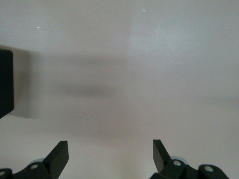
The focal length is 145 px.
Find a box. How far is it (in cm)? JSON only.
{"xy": [5, 84], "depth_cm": 46.7}
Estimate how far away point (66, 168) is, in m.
0.604
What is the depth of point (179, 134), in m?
0.533
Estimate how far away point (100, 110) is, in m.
0.522
